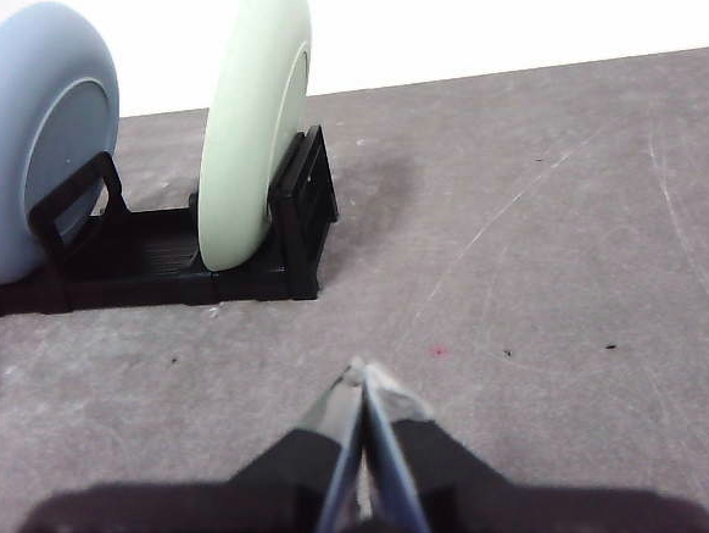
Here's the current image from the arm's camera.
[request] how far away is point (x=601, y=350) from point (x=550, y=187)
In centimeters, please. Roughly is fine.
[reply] It's about 19 centimeters.
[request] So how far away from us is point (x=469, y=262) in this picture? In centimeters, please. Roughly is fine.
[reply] 37 centimeters or so.
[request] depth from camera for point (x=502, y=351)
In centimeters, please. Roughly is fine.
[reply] Roughly 30 centimeters.
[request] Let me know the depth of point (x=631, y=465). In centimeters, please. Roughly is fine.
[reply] Close to 23 centimeters.
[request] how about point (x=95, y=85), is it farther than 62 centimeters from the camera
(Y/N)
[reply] N
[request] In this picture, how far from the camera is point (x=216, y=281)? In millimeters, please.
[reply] It's roughly 368 millimeters from the lens.
